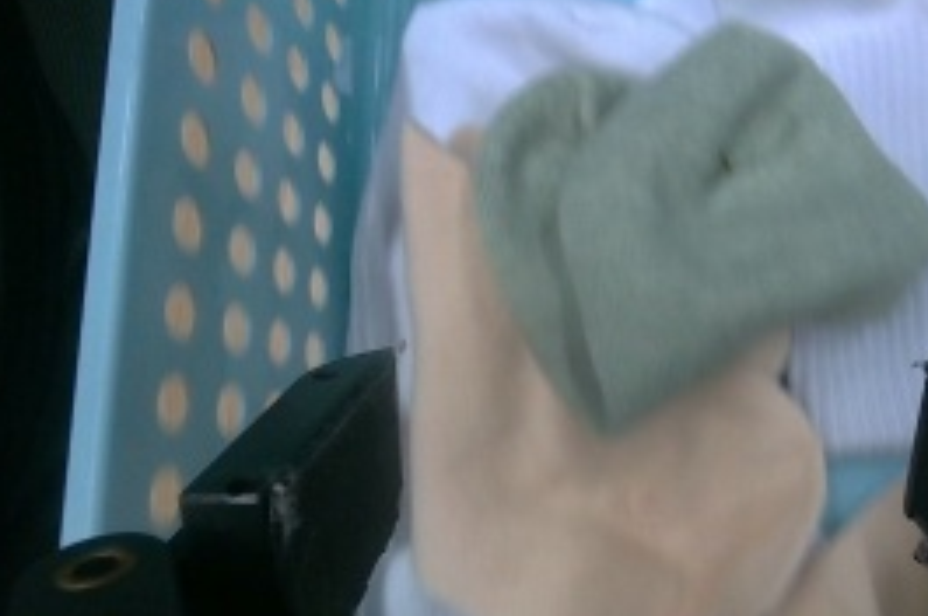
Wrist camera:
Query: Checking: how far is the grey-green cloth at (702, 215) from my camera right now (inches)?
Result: 6.0
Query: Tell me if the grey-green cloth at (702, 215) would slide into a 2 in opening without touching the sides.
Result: no
